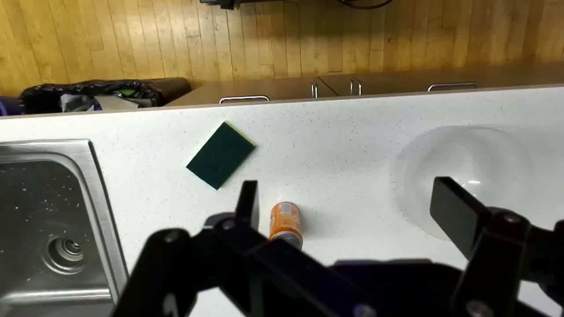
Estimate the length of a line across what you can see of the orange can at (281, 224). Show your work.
Physical size: about 5.2 cm
Endpoints: (270, 224), (300, 225)
Apparent size = sqrt((300 - 270)^2 + (225 - 224)^2) = 30 px
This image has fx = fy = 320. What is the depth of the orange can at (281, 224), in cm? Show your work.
Distance = focal length * physical size / apparent size = 320 * 5.2 / 30 = 55.5 cm
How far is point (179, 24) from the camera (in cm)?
137.8
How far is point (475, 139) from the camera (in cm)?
57.8
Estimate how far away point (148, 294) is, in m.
0.084
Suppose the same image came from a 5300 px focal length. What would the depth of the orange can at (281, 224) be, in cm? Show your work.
Distance = focal length * physical size / apparent size = 5300 * 5.2 / 30 = 918.7 cm
